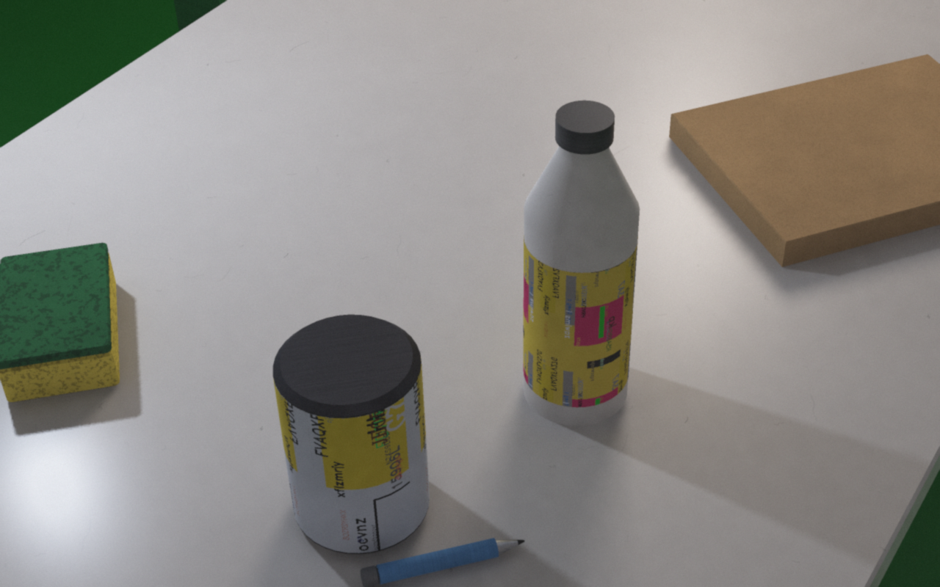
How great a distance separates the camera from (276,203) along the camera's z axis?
3.247ft

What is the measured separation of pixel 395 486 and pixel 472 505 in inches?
2.67

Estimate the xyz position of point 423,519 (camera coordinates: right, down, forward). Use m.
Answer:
(-0.025, 0.121, 0.762)

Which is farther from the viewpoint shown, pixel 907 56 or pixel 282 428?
pixel 907 56

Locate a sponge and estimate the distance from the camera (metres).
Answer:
(58, 322), 0.847 metres

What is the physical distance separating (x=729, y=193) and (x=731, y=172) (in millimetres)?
15

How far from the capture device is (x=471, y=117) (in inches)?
42.00

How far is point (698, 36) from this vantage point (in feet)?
3.78

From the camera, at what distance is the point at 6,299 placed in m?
0.86

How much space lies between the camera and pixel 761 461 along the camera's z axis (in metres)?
0.79

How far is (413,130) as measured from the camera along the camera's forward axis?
1056 mm

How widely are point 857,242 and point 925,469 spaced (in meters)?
0.20

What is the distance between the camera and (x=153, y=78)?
3.672 feet

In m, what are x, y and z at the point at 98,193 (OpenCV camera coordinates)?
(-0.262, -0.071, 1.003)

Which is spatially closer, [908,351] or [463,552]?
[463,552]

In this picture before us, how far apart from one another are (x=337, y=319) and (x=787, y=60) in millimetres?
542

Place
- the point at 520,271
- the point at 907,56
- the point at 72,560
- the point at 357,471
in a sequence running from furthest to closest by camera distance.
the point at 907,56, the point at 520,271, the point at 72,560, the point at 357,471

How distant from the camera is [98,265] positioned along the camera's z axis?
0.89 metres

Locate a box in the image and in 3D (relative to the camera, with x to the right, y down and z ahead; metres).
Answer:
(825,158), at (0.245, -0.093, 0.980)
